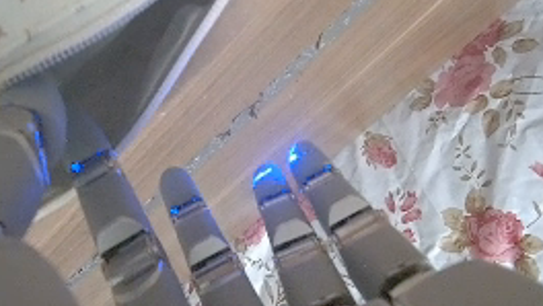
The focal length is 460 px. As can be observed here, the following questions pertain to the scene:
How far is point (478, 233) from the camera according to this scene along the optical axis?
0.483 meters

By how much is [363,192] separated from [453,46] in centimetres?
16.7

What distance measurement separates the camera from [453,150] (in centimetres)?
50.7

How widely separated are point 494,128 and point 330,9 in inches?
11.18

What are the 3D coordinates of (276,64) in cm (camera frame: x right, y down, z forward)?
(0.2, -4.9, 30.1)

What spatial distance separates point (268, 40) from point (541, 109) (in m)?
0.333

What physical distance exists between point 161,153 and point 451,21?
0.942 feet

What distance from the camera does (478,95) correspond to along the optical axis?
50.8cm

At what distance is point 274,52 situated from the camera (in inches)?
11.29

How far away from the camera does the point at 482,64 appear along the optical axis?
1.686 feet

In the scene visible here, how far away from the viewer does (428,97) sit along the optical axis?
20.99 inches

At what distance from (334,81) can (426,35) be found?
0.346 ft

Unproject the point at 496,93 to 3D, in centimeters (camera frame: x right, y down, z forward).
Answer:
(22.7, -5.1, 49.8)

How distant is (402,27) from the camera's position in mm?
380

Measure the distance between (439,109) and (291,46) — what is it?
0.287 meters

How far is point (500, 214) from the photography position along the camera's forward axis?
47.4 cm

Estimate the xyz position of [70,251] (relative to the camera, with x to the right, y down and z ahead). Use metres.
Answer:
(-0.148, 0.067, 0.325)

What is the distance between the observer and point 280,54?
11.55 inches
